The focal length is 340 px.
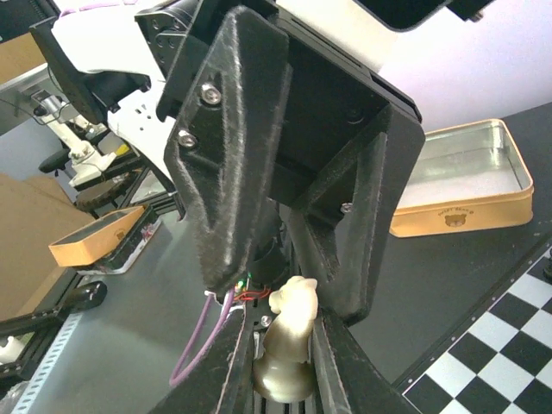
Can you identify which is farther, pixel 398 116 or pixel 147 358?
pixel 147 358

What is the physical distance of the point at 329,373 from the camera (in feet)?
0.206

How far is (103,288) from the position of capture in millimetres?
698

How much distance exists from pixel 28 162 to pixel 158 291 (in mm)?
3463

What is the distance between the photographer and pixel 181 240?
0.740m

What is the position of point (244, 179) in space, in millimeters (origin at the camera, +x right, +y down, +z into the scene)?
(-7, -7, 83)

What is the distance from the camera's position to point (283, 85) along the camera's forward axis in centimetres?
9.7

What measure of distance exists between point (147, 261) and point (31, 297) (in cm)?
271.9

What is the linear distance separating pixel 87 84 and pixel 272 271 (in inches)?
12.94

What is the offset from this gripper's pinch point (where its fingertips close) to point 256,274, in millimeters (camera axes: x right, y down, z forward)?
(-26, 62, 390)

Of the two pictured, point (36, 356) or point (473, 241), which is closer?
point (473, 241)

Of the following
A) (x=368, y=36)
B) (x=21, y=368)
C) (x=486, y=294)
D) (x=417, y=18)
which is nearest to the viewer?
(x=417, y=18)

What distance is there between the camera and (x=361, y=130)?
0.132 m

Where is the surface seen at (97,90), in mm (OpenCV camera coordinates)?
(-206, -137, 393)

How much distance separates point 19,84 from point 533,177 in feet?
3.349

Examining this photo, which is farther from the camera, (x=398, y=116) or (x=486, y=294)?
(x=486, y=294)

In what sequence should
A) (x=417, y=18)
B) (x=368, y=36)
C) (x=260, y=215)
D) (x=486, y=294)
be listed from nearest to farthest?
(x=260, y=215)
(x=417, y=18)
(x=368, y=36)
(x=486, y=294)

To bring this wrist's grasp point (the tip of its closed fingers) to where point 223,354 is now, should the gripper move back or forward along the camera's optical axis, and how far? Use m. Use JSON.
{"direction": "back", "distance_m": 0.031}

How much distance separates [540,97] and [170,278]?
31.33 inches

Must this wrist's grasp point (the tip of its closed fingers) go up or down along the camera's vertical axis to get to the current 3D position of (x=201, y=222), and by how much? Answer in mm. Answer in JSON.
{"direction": "up", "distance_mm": 29}

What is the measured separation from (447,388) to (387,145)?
305 mm

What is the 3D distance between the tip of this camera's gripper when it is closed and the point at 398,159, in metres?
0.066

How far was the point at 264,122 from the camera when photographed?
0.090m

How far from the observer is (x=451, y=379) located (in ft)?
1.048

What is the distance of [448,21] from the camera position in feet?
1.897

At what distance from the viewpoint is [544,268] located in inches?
14.01

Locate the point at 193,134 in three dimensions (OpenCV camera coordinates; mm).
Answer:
(-28, -26, 119)
